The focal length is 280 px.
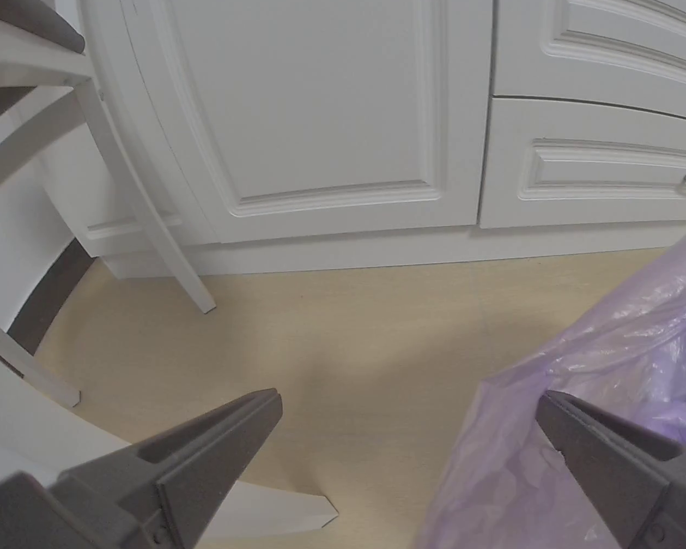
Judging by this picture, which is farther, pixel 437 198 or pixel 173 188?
pixel 173 188

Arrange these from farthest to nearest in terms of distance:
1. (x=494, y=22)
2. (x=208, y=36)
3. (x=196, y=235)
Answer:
1. (x=196, y=235)
2. (x=208, y=36)
3. (x=494, y=22)

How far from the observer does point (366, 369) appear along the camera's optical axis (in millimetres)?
349

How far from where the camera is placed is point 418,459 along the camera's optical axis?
26.1 centimetres

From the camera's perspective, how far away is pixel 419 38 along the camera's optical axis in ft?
0.690

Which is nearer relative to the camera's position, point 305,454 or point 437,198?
point 305,454

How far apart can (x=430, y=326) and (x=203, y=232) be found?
381 mm

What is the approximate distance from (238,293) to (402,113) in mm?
393

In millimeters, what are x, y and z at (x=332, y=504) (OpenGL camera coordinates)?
(-22, -238, -251)

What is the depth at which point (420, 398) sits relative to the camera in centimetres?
30.6

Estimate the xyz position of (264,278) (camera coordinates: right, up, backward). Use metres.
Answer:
(-0.140, -0.008, -0.508)

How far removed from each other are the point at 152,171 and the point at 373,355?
0.408 m

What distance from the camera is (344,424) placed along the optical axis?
30.8 cm

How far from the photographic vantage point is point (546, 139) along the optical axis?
0.251 m

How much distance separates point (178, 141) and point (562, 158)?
0.497 m

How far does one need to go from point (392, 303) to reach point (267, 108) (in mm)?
303

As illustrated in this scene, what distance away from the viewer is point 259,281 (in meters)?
0.507

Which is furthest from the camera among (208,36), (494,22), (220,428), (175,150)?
(175,150)

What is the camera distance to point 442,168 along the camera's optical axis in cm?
30.9

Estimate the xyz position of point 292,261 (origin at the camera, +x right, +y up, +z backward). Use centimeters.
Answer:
(-8.4, 2.1, -47.8)

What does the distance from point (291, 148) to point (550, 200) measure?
0.346m

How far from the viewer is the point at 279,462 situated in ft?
0.965

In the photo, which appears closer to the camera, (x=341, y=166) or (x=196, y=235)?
(x=341, y=166)
